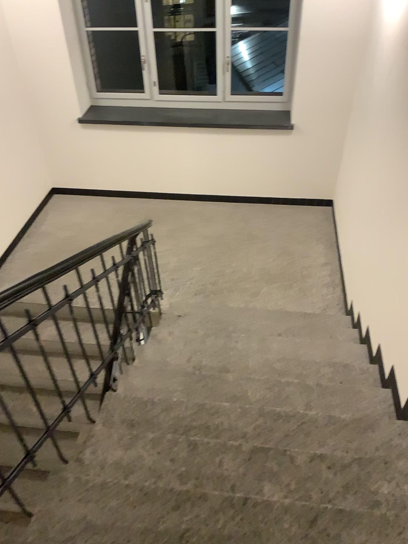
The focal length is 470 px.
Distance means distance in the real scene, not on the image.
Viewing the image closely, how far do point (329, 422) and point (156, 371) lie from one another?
3.56 feet

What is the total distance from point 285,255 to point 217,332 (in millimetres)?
1627

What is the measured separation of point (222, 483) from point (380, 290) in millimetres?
1811

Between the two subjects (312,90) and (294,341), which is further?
(312,90)

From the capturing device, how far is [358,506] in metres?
1.80

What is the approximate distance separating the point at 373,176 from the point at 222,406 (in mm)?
2043

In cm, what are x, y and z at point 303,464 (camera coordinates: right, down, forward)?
(44, 84, 204)

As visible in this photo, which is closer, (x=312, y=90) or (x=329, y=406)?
(x=329, y=406)

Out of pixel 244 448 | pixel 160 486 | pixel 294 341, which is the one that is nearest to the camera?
pixel 160 486

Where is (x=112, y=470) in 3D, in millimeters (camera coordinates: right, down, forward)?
(-383, 830, 1945)

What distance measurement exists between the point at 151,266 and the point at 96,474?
6.40 ft

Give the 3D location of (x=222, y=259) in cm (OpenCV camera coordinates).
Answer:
(19, -13, 484)

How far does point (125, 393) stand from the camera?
258 cm

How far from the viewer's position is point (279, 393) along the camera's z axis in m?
2.64

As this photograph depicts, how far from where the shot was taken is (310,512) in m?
1.75

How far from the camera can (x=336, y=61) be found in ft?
14.7

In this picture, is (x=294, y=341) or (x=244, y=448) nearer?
(x=244, y=448)

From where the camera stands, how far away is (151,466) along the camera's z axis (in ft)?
6.58

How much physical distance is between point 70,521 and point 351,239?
2.83 meters

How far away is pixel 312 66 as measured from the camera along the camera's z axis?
4528 mm

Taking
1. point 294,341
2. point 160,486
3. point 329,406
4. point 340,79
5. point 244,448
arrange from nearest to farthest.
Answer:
point 160,486, point 244,448, point 329,406, point 294,341, point 340,79

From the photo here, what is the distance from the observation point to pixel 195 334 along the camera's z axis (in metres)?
3.54

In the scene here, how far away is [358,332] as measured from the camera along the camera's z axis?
338cm
